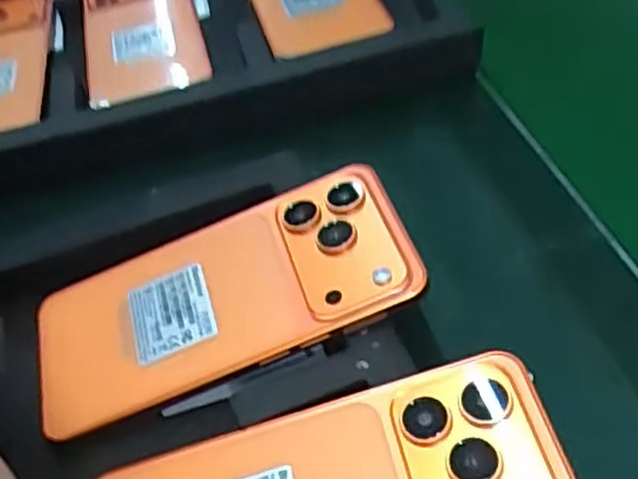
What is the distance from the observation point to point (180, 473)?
255 millimetres

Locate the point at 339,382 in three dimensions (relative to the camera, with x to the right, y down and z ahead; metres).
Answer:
(0.008, 0.054, 0.269)

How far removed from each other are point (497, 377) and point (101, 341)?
16.4cm

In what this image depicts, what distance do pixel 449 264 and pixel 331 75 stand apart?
13.1cm

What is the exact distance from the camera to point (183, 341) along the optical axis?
0.945 ft

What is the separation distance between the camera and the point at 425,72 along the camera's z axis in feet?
1.336

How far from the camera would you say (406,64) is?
0.402 meters

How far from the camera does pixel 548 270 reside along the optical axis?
13.06 inches

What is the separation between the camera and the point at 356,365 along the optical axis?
0.884 ft

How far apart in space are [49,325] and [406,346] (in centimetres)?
15.6

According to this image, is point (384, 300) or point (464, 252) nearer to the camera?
point (384, 300)

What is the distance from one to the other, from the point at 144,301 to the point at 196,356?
0.042 metres

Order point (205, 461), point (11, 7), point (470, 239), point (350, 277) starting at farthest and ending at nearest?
point (11, 7)
point (470, 239)
point (350, 277)
point (205, 461)

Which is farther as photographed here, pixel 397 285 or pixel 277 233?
pixel 277 233

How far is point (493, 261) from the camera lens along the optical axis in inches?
13.36

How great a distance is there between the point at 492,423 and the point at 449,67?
0.236m

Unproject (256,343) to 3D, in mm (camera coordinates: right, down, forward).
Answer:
(-24, 41, 276)

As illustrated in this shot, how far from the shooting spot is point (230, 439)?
255 millimetres

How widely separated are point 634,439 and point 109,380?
0.205 m

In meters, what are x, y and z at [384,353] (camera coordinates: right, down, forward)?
(0.025, 0.044, 0.277)

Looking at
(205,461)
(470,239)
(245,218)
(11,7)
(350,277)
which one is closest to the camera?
(205,461)

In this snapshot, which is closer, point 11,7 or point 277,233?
point 277,233

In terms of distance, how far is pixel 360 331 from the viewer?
0.275m
